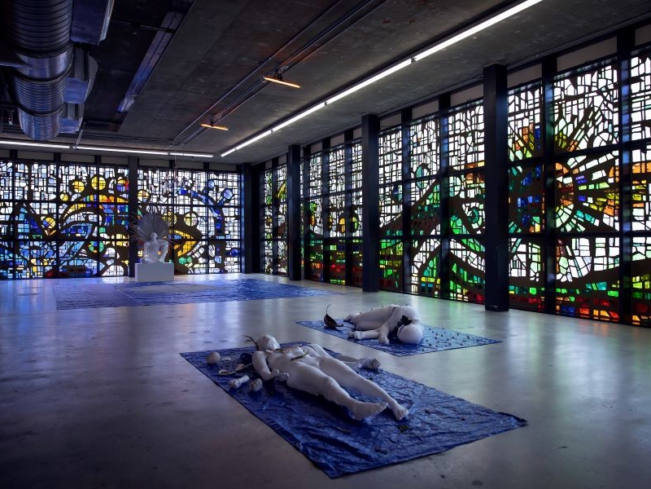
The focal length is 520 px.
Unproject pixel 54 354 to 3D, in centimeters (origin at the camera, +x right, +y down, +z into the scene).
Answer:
(-301, 121, 581)

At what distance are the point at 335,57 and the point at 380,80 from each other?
1.45 metres

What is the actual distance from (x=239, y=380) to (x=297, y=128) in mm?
11009

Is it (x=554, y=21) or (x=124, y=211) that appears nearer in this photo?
(x=554, y=21)

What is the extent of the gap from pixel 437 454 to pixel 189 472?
4.60ft

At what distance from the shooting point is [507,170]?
937 centimetres

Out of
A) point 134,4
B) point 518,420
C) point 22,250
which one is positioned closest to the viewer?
point 518,420

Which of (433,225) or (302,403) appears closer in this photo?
(302,403)

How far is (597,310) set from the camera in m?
8.27

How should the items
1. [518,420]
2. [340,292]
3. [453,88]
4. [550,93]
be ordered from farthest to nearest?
1. [340,292]
2. [453,88]
3. [550,93]
4. [518,420]

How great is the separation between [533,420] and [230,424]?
2079 mm

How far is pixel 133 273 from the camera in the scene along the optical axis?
62.9 ft

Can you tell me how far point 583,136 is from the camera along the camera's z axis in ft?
28.1

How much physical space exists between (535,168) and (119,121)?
35.5ft

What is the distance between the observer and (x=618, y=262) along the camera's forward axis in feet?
26.2

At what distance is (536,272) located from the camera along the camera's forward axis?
365 inches

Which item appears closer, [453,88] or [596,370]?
[596,370]

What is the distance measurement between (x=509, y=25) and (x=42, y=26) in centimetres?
609

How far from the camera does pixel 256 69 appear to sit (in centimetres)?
983

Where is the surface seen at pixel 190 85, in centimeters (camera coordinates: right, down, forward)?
(-281, -328, 1083)

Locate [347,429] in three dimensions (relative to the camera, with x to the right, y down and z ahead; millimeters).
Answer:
(146, 1206, 3389)

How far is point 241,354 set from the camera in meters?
5.45

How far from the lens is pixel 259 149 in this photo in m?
17.8
